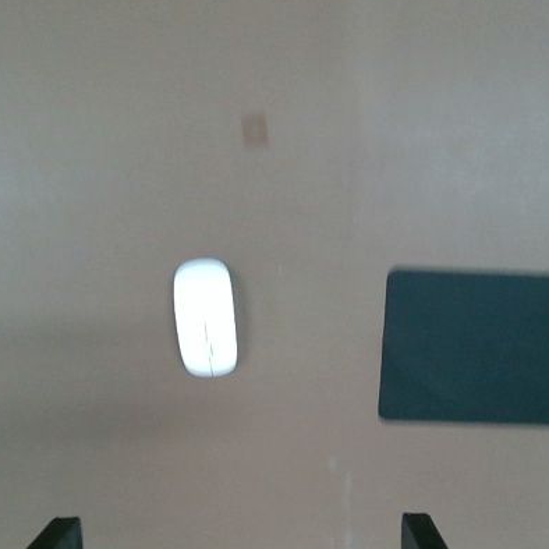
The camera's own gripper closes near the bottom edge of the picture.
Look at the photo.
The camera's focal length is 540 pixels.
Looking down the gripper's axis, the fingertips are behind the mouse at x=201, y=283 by 38.1 centimetres.
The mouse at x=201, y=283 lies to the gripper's left.
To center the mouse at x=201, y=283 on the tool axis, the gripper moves 6.7 centimetres to the left and 6.6 centimetres up.
